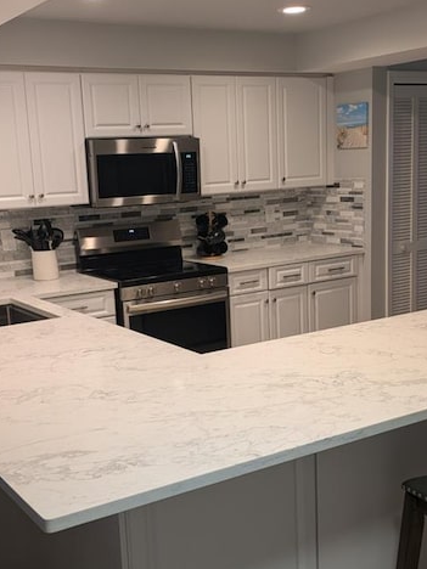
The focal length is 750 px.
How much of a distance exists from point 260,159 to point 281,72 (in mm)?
586

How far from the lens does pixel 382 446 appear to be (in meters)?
2.11

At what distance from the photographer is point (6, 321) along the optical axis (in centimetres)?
387

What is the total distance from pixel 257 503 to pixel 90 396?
52cm

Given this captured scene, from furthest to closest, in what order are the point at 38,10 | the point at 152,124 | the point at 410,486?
the point at 152,124 > the point at 38,10 > the point at 410,486

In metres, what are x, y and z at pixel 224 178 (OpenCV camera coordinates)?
(0.07, -0.69, 4.94)

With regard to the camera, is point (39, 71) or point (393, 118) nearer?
point (39, 71)

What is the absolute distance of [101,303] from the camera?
4.21 metres

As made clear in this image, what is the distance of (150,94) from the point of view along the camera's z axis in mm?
4567

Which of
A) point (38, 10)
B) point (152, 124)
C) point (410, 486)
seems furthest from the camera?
point (152, 124)

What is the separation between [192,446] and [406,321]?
1.37 m

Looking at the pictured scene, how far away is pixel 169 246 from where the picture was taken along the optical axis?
5.05 m

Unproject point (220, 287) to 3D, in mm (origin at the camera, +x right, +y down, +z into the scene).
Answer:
(45, 21, 4634)

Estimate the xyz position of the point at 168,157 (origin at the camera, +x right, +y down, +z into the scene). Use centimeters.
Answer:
(-28, -77, 459)

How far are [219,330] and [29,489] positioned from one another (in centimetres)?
330

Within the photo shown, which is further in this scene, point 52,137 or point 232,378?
point 52,137

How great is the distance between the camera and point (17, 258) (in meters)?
4.52

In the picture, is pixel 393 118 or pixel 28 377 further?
pixel 393 118

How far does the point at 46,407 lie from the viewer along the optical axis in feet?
6.21

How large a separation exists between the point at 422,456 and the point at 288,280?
278cm

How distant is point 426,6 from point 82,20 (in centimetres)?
186

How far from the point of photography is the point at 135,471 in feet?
4.74

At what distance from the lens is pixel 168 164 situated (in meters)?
4.60
